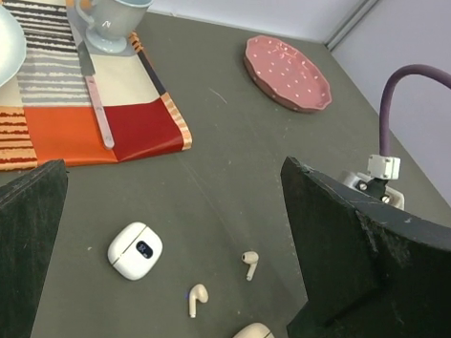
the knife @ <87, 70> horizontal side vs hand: Left.
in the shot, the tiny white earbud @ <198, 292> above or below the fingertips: Below.
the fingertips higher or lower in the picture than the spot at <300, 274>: Higher.
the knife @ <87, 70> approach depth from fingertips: 30 cm.
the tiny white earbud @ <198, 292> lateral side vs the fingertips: Right.
